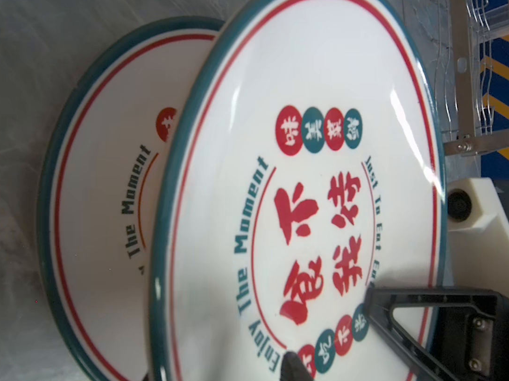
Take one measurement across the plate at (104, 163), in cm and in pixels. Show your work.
Physical size ≈ 14.2 cm
Opposite edges: (75, 358), (147, 24)
Apparent size = √((147 - 75)² + (358 - 24)²) = 342 px
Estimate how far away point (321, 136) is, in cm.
13.9
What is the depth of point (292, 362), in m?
0.09
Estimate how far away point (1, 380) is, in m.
0.12
